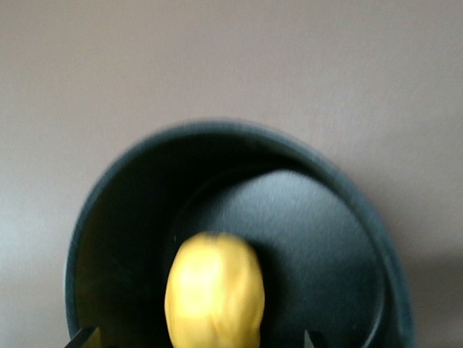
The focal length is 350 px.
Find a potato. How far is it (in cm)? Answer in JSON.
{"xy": [214, 304], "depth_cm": 18.4}
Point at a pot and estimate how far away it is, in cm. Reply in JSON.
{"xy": [119, 256], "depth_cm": 22.5}
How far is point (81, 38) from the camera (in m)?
0.305
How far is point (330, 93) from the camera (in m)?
0.216
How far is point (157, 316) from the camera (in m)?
0.239
